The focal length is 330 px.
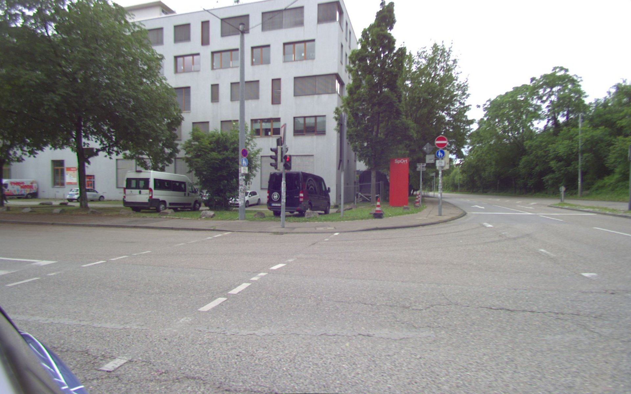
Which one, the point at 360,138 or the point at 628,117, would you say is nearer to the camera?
the point at 360,138

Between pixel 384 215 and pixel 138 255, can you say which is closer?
pixel 138 255

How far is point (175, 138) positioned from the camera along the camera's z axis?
3491 cm

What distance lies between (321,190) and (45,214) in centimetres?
1711

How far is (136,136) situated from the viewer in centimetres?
2073

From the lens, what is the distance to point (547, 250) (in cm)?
789

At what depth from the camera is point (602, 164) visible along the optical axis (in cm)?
4113

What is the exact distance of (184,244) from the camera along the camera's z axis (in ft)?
33.6

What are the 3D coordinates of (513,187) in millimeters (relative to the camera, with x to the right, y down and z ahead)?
(41734, -1608, 67494)

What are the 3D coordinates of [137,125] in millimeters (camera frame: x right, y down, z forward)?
(-10028, -3976, 19007)

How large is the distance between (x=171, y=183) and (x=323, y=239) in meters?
13.6

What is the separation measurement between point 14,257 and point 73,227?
7.88 m

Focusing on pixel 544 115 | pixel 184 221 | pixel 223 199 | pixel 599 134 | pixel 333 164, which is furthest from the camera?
pixel 544 115

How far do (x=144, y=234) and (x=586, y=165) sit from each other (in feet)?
151

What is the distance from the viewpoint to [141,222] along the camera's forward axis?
16.3 meters

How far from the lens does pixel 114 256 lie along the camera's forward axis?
27.2 feet

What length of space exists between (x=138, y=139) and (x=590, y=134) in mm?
46099

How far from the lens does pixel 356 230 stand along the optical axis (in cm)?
1260

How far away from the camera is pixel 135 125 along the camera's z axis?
1928cm

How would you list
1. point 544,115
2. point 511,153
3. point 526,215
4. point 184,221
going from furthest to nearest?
point 511,153, point 544,115, point 526,215, point 184,221

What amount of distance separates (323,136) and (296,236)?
21833 millimetres

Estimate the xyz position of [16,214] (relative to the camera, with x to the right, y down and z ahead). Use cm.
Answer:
(-1849, 116, 2063)
